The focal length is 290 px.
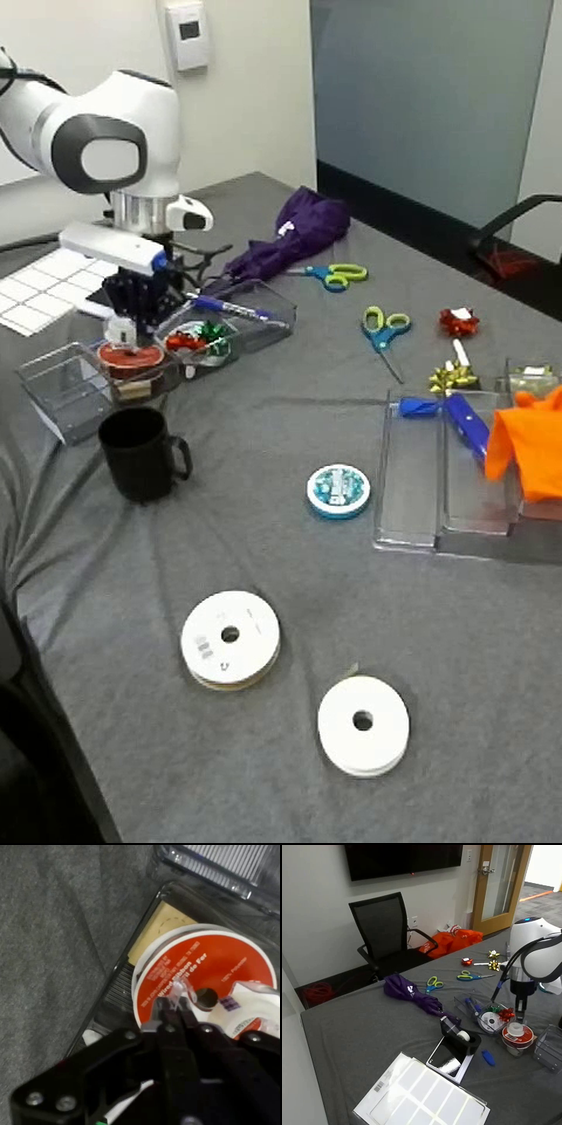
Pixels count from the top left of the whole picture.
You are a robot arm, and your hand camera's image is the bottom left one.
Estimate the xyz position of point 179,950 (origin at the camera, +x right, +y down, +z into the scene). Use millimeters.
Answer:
(26, -23, 190)

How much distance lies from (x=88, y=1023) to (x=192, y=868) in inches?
5.72

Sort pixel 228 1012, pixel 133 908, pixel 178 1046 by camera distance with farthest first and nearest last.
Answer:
pixel 133 908, pixel 228 1012, pixel 178 1046

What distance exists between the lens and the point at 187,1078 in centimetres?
8.9

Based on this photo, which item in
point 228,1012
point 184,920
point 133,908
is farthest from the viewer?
point 133,908

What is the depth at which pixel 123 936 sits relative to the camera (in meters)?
0.24

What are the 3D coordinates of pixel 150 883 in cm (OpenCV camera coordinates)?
(0.9, -8.3, 23.5)

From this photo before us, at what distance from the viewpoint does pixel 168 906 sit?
0.688ft

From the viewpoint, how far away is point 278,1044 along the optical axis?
119 mm

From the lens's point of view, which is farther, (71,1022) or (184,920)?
(71,1022)

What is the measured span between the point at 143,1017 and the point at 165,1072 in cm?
10.8

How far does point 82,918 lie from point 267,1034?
164mm

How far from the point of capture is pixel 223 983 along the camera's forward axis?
19.8 cm

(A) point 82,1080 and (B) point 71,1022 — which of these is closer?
(A) point 82,1080

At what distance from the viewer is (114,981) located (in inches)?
9.45

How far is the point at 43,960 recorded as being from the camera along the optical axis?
0.23 m

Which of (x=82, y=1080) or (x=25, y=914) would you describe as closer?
(x=82, y=1080)

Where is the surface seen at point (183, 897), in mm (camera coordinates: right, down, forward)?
(31, -63, 207)

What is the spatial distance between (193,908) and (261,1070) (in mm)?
142

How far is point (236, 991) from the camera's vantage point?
19.2cm

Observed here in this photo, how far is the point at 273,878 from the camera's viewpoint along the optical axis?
24.8cm

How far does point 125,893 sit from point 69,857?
0.05 meters

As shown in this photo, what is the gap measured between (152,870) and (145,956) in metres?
0.08
